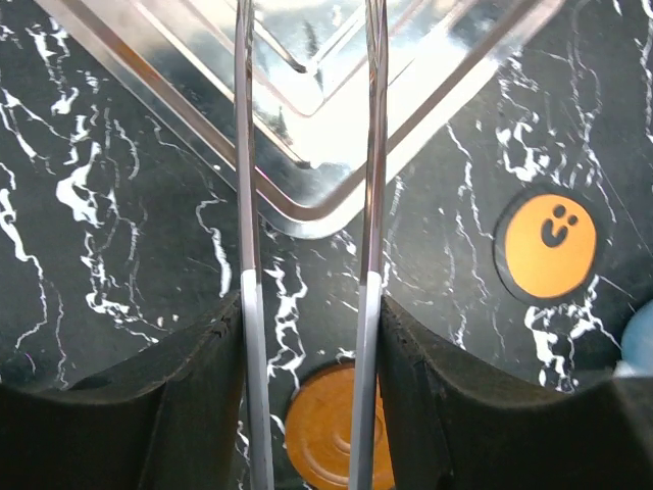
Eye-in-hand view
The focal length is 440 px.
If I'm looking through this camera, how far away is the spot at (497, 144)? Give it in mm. About 307 mm
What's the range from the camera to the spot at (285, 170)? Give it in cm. About 30.5 cm
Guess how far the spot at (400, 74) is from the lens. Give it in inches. About 11.6 in
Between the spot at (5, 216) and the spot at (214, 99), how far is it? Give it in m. About 0.171 m
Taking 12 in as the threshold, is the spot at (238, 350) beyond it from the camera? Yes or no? No
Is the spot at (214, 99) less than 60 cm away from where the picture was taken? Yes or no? Yes
